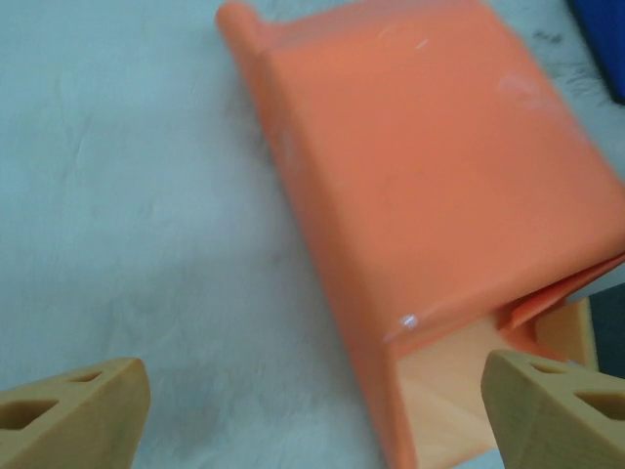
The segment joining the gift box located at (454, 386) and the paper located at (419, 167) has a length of 121 mm.
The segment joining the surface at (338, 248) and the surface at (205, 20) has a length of 236 mm.
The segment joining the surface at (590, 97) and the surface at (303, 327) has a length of 331 mm.
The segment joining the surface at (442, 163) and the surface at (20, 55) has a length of 281 mm.
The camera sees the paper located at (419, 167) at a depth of 176 mm.
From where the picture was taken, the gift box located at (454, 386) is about 206 mm away.
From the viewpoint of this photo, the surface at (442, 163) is 178 mm away.
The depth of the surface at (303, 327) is 208 mm.
